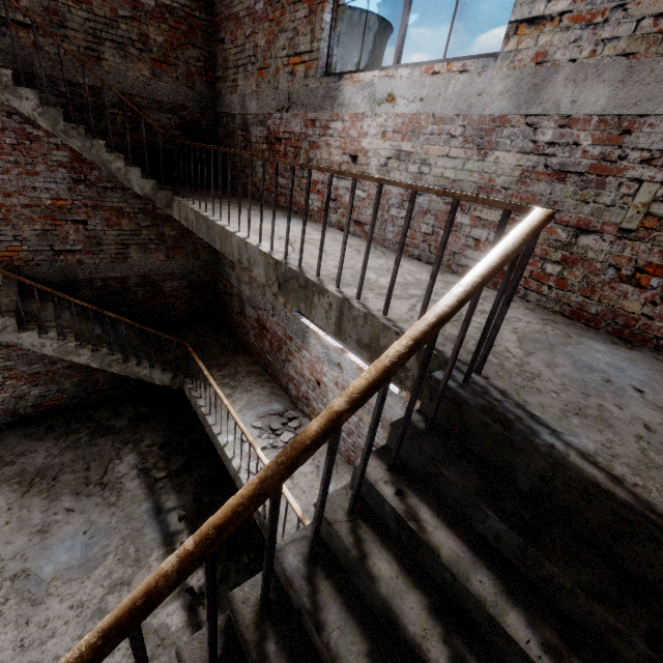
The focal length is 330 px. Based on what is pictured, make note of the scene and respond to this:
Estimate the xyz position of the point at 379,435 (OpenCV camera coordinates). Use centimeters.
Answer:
(69, 148, 473)

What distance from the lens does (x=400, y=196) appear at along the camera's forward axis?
3732 millimetres

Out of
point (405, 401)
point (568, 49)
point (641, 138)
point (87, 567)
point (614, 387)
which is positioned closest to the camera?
point (614, 387)

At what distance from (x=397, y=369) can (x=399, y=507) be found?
658mm

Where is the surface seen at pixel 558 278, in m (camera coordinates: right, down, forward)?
(1.83, -0.43, 2.67)

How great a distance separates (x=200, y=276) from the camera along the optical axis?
8.48 metres

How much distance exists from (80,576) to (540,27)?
8484mm

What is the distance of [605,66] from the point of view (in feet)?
7.35

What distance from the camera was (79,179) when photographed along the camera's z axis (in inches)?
246

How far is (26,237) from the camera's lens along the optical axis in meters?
6.17

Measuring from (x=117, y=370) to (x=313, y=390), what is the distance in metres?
3.49

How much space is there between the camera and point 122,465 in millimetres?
6828

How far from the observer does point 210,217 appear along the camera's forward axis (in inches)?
164

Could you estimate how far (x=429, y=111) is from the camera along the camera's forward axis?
3285 mm

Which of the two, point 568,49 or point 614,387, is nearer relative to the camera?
point 614,387

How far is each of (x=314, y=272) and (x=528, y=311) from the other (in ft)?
5.84

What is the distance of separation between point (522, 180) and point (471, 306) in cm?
215

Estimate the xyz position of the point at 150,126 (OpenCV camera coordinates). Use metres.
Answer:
(-3.57, -4.04, 6.55)

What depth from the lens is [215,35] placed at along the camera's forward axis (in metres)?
6.49

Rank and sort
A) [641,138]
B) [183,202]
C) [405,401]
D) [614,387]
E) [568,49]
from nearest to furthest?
[614,387] → [641,138] → [568,49] → [405,401] → [183,202]

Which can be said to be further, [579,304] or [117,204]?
[117,204]

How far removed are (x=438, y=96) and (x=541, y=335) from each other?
8.16 ft

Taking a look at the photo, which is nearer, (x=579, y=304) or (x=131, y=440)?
(x=579, y=304)
